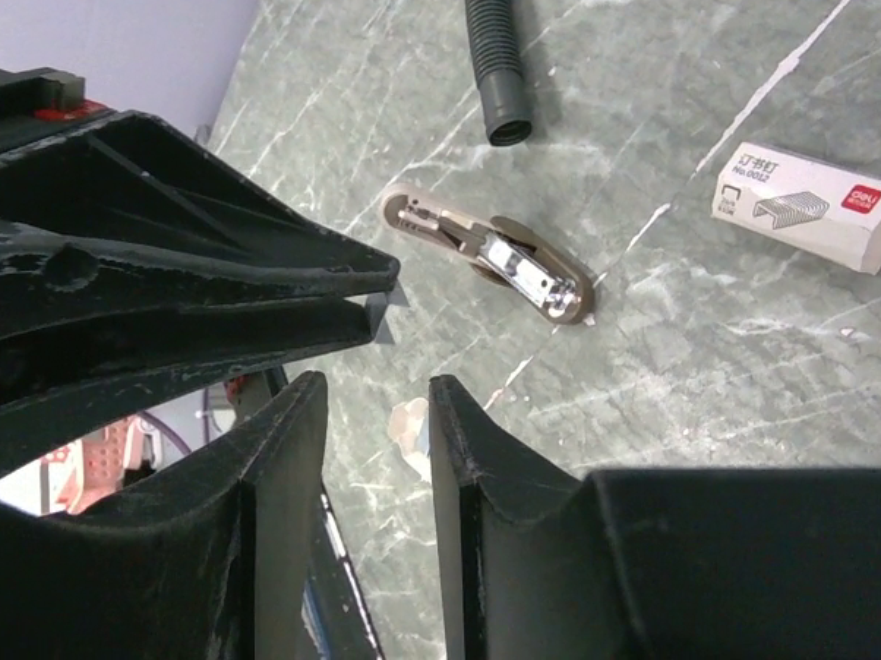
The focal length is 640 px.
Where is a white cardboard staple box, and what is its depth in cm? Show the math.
Pixel: (836, 212)
Endpoints: (803, 248), (826, 164)
Size in pixels = sqrt((826 - 803)^2 + (248 - 164)^2) = 87 px
Actual size ≈ 2.8 cm
Distance = focal length * actual size / size in pixels = 640 * 2.8 / 87 = 20.6 cm
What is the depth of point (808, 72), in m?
0.23
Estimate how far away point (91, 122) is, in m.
0.15
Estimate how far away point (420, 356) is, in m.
0.39
